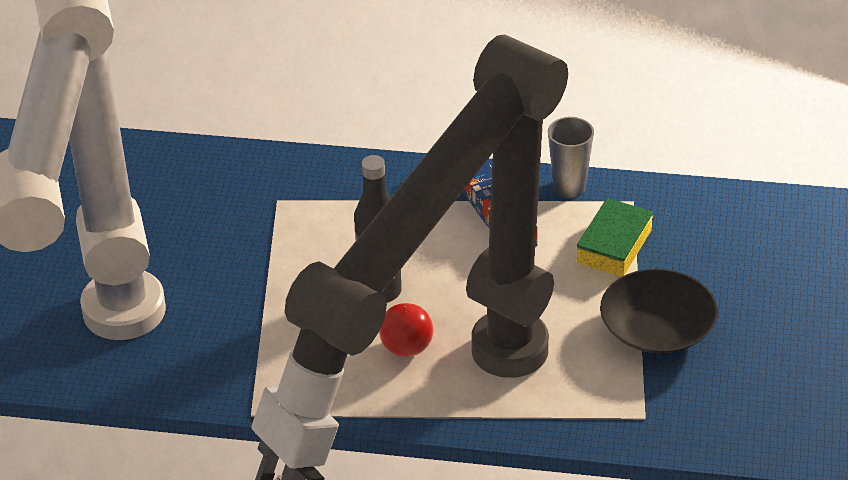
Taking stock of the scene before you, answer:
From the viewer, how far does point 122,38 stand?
177.68 inches

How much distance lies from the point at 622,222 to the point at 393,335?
15.47 inches

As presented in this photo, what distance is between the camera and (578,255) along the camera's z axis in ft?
10.20

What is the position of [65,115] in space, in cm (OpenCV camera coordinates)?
(-43.0, -14.9, 267.6)

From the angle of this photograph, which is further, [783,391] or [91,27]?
[783,391]

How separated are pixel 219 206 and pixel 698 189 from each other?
69.4 centimetres

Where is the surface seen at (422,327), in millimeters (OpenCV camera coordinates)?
(-2, 116, 2958)

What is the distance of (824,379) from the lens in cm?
295.0

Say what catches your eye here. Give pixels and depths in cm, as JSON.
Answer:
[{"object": "bowl", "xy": [658, 310], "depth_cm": 304.4}]

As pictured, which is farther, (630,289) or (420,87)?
(420,87)

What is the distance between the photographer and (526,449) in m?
2.87

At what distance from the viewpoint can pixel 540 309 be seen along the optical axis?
2917 mm

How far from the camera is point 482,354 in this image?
9.685 ft

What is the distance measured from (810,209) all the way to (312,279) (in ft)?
3.17

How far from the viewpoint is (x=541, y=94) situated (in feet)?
8.75

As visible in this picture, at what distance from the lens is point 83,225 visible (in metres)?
2.96

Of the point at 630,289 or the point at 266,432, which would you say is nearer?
the point at 266,432

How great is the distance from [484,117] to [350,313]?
31.4 cm
